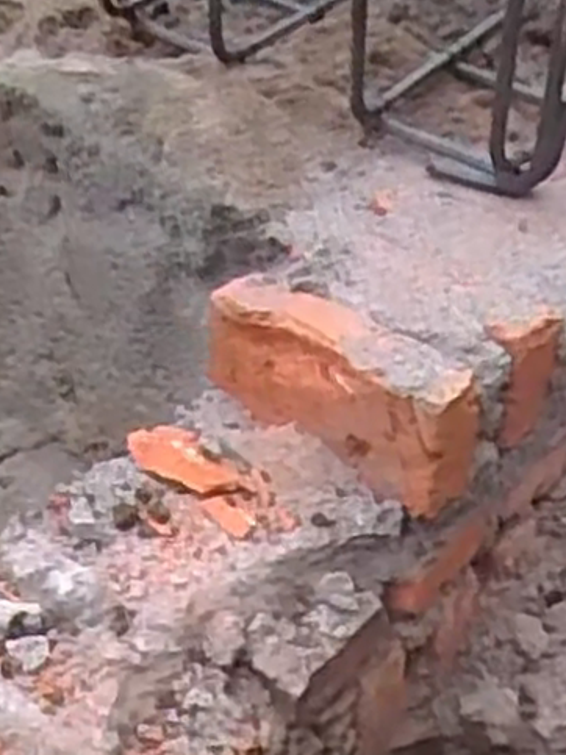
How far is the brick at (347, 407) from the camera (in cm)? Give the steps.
Edge pixels: (209, 297), (474, 465)
True size ≈ 17.0 cm
Size in the image = √((474 − 209)² + (465 − 297)²) = 314 px
Focal length ≈ 1150 px
Depth = focal length × true size / size in the image = 1150 × 17.0 / 314 = 62.3 cm
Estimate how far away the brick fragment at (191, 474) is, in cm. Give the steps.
Edge pixels: (132, 431), (257, 524)
True size ≈ 8.6 cm
Size in the image = √((257 − 132)² + (524 − 431)²) = 156 px
Depth = focal length × true size / size in the image = 1150 × 8.6 / 156 = 63.4 cm
